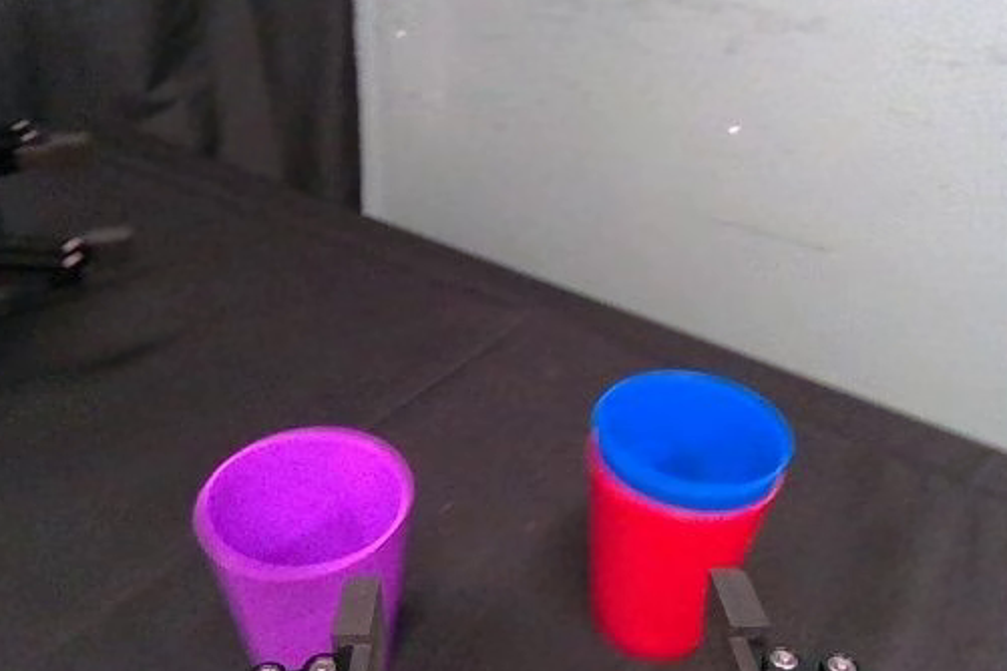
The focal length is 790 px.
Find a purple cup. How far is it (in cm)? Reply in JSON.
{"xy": [306, 509], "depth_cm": 28.0}
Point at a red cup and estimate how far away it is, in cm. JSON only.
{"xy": [654, 549], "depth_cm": 25.4}
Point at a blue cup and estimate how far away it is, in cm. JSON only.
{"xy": [690, 438], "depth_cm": 29.7}
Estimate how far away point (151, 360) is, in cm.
44.5
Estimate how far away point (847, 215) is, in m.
0.683
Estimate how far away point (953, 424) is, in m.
0.704
